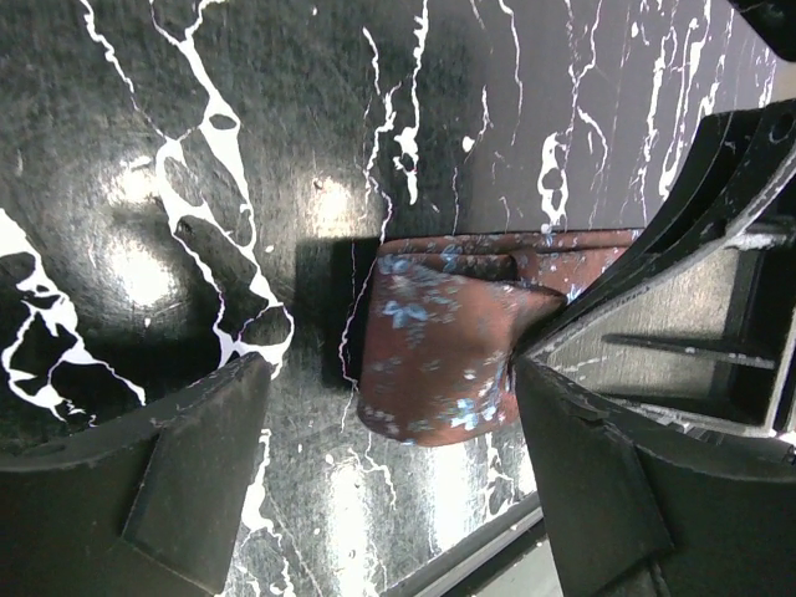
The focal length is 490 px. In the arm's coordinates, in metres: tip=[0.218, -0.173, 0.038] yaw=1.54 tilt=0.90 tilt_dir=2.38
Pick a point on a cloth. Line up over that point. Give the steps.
Cloth: at (454, 301)
Where the gripper would land: (377, 358)
Error right in the picture ≈ 0.016 m
Error up in the picture ≈ 0.020 m
Picture right, in the arm's axes = (cos(yaw), sin(yaw)) = (cos(1.54), sin(1.54)) = (0.031, 1.000)
Picture up, in the arm's axes = (-sin(yaw), cos(yaw)) = (-1.000, 0.031)
Move = error right × picture right + error up × picture up = 0.016 × (0.031, 1.000) + 0.020 × (-1.000, 0.031) = (-0.020, 0.017) m
Target = tip + move = (0.218, -0.173) + (-0.020, 0.017) = (0.198, -0.156) m
Distance to move = √((-0.020)² + 0.017²) = 0.026 m
Lined up to begin with (within 0.02 m)? 0.026 ≥ 0.02, so no
